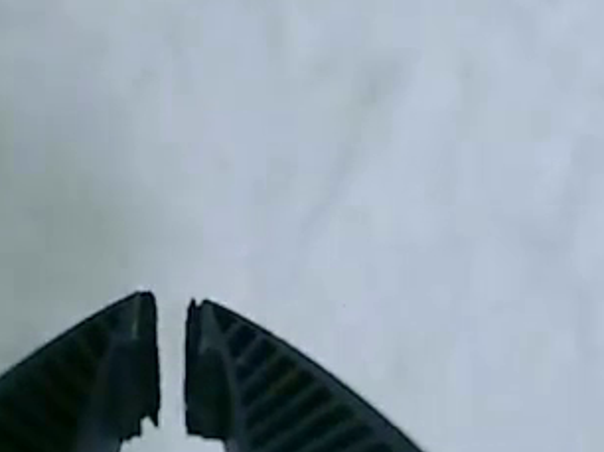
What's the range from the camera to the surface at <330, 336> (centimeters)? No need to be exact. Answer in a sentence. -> The depth of the surface at <330, 336> is 16 cm.
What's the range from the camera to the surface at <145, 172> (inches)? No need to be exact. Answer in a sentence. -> Measured from the camera, the surface at <145, 172> is 6 in away.
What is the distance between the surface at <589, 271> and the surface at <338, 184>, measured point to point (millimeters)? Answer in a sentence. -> The surface at <589, 271> and the surface at <338, 184> are 48 mm apart.
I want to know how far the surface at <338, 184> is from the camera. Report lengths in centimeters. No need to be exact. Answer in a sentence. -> Relative to the camera, the surface at <338, 184> sits at a depth of 16 cm.
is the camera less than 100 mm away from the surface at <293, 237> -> No.
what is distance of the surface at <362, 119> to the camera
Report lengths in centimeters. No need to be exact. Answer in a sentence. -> The estimated depth of the surface at <362, 119> from the camera is 16 cm.
